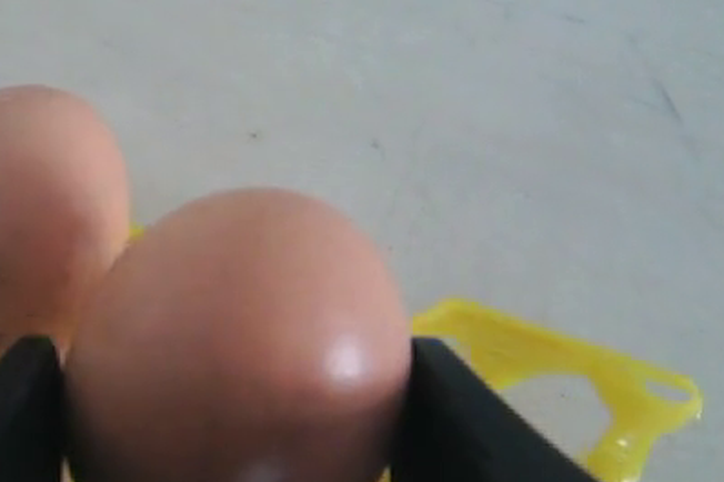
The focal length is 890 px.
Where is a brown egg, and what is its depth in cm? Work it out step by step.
Pixel: (235, 371)
Edges: (73, 344), (394, 426)
Span in the image = √((394 - 73)² + (426 - 344)²) = 331 px
True span ≈ 4.0 cm
Depth = focal length · true span / span in the image = 890 · 4.0 / 331 = 10.8 cm
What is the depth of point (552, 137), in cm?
22.5
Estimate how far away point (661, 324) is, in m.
0.209
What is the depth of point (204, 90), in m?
0.226
